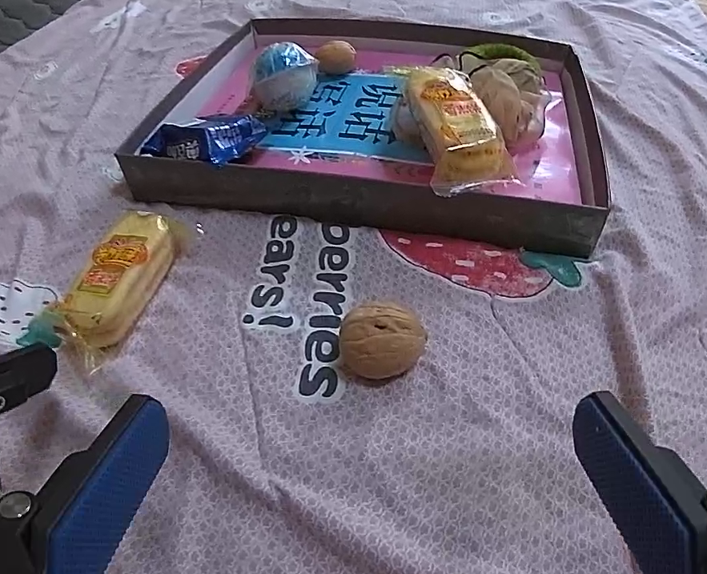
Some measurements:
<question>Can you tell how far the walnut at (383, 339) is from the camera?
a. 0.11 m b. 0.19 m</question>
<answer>b</answer>
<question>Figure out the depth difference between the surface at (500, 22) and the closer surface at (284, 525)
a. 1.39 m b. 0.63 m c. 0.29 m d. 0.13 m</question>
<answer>c</answer>
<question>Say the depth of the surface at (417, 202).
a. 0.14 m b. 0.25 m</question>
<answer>b</answer>
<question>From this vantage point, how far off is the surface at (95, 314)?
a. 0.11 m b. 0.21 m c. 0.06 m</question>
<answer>b</answer>
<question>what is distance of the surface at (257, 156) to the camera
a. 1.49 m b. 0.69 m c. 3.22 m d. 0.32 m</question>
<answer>d</answer>
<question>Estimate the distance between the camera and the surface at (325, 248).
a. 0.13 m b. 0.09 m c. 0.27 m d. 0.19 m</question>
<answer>c</answer>
